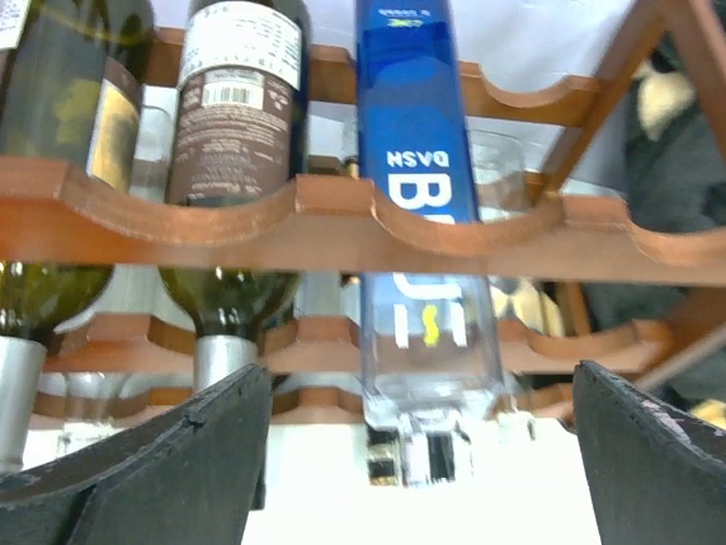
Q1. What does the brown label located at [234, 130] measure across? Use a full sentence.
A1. The width across the brown label located at [234, 130] works out to 0.055 metres.

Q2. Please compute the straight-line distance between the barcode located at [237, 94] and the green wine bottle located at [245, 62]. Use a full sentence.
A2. A straight line from the barcode located at [237, 94] to the green wine bottle located at [245, 62] would be 0.023 metres long.

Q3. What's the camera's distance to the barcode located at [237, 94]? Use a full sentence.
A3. The distance between the lens and the barcode located at [237, 94] is 0.280 metres.

